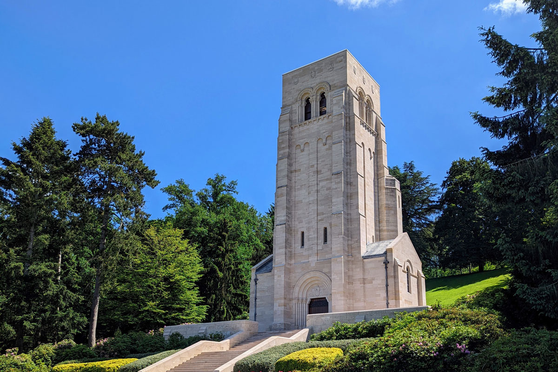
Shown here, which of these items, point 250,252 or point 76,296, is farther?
point 250,252

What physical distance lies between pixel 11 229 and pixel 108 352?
10.3 metres

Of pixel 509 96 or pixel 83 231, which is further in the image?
pixel 83 231

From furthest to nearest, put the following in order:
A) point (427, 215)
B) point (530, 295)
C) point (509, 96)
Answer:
point (427, 215) > point (509, 96) > point (530, 295)

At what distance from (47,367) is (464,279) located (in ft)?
104

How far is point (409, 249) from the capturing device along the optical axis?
29734mm

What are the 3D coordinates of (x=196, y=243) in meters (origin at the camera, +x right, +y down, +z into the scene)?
(-6.52, 4.53, 38.47)

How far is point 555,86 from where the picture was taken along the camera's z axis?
16.1 metres

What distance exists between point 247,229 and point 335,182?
15.5 metres

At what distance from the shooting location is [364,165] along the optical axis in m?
32.2

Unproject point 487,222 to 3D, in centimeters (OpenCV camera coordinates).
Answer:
(1836, 317, 4291)

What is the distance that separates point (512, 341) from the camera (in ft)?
37.4

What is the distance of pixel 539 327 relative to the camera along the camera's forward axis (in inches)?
553

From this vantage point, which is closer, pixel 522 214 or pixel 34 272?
pixel 522 214

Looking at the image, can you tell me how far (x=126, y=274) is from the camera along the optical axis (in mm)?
33719

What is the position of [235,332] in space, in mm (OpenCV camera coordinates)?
(-2267, 7570, 25141)

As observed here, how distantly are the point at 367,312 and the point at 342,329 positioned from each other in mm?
1797

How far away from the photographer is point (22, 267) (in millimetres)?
27531

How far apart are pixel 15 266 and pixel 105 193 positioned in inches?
261

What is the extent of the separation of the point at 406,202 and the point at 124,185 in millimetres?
28795

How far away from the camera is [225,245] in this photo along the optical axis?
3634 cm

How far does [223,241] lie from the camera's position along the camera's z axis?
120 feet

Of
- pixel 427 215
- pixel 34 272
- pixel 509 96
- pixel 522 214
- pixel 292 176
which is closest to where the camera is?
pixel 509 96
